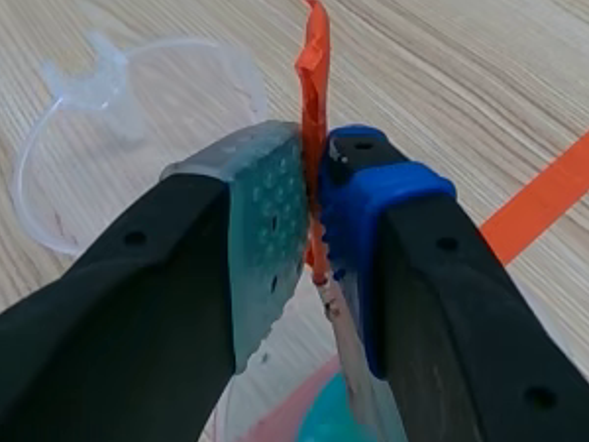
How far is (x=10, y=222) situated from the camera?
0.398 metres

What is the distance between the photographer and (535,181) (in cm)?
31.8

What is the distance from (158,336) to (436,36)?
1.026ft

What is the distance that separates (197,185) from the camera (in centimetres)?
10.4

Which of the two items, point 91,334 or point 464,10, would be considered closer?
point 91,334

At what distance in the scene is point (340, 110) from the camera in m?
0.368

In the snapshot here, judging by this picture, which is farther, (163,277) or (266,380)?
(266,380)

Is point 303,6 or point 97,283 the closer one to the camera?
point 97,283

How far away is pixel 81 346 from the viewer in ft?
0.248

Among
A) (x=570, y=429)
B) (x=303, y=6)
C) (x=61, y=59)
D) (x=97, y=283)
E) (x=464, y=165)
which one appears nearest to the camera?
(x=570, y=429)

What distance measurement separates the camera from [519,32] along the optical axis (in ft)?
1.172

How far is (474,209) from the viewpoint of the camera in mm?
321

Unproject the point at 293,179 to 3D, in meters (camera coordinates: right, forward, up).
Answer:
(0.000, 0.126, 0.007)

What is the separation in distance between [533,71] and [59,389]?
313 mm

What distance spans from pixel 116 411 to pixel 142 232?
0.83 inches

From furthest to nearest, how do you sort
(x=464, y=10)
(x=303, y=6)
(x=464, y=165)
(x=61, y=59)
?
(x=61, y=59) → (x=303, y=6) → (x=464, y=10) → (x=464, y=165)

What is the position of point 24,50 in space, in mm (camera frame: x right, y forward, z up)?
(-157, 461, 101)

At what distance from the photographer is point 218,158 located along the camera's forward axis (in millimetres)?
113

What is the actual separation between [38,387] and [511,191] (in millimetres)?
276

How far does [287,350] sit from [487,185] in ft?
0.354

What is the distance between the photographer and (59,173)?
1.324ft

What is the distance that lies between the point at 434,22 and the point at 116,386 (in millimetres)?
328

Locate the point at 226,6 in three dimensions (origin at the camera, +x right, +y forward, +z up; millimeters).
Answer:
(-38, 428, 120)
